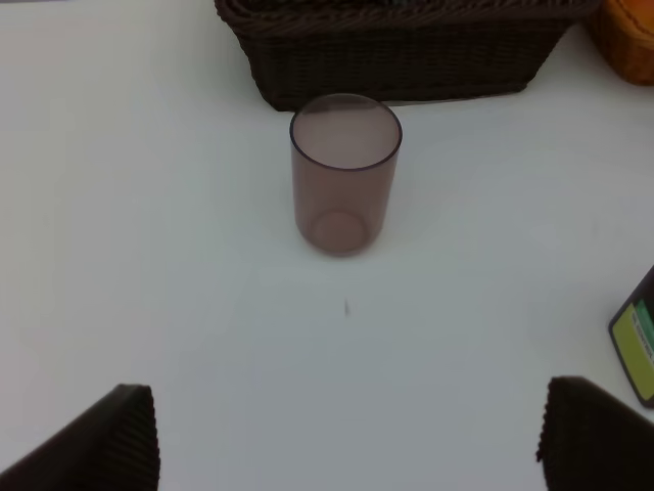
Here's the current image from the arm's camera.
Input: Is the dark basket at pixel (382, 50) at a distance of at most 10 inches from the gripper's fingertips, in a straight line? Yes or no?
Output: No
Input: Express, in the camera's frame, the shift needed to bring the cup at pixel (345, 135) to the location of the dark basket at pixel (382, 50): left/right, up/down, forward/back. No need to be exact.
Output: Right: 1 inch; up: 3 inches; forward: 3 inches
